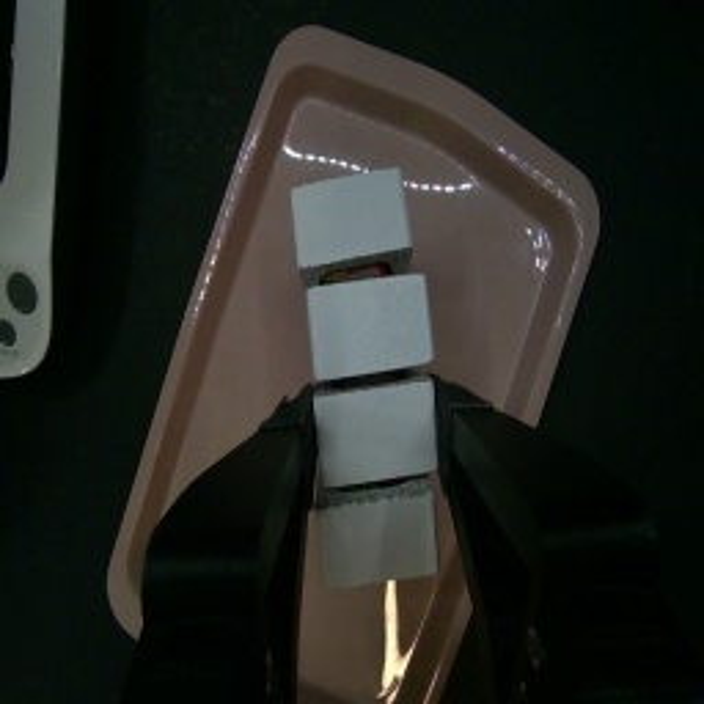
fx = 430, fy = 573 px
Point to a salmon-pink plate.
(510, 235)
